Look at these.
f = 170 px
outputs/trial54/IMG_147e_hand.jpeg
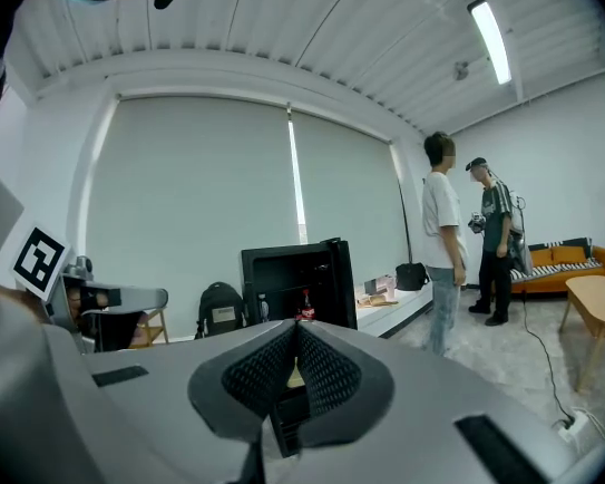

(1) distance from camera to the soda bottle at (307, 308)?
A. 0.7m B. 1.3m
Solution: A
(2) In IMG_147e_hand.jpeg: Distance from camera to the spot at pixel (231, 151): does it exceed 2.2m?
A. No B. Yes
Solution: A
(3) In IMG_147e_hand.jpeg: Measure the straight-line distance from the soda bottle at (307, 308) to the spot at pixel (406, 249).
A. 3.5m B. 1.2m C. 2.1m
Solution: C
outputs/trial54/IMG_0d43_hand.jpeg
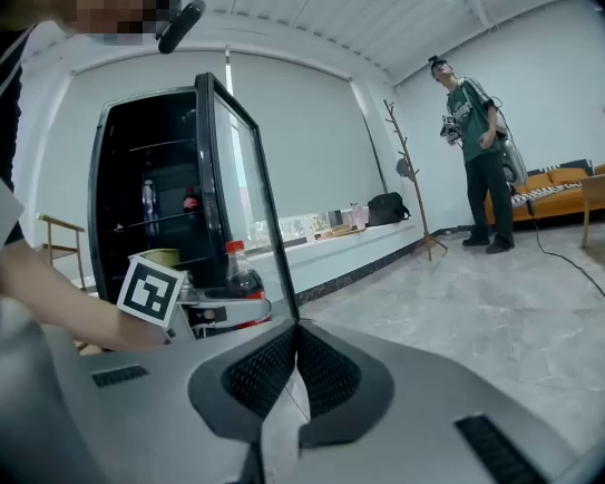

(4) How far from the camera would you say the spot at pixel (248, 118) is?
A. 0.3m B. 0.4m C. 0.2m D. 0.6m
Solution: D
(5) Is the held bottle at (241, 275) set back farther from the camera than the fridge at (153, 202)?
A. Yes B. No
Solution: B
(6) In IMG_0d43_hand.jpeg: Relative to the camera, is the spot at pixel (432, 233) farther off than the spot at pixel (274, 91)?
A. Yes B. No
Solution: A
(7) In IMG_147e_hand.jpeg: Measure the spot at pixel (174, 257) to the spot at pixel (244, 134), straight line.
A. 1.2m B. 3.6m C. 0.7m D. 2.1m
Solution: A
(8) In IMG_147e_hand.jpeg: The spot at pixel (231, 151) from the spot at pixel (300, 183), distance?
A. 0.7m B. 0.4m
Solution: A
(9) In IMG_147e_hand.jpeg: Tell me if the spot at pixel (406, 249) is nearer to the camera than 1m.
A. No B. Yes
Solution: A
